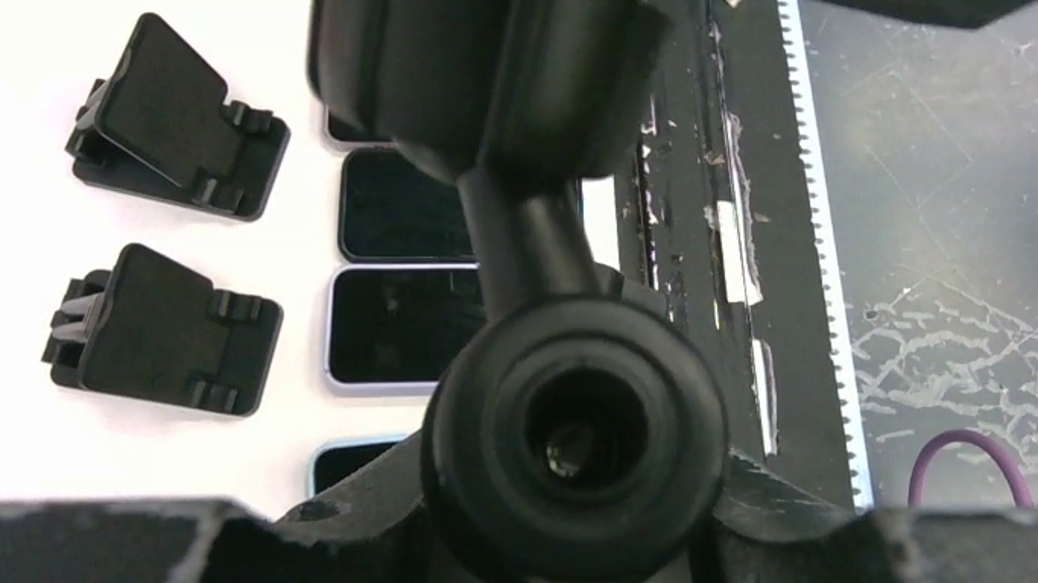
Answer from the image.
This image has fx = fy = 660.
**Would taping a card over the right half of the image leave the black phone stand at 163,339 mostly uncovered?
A) yes
B) no**
A)

**Which vertical edge of the frame is not the closest one to the black phone stand at 163,339, left or right?
A) right
B) left**
A)

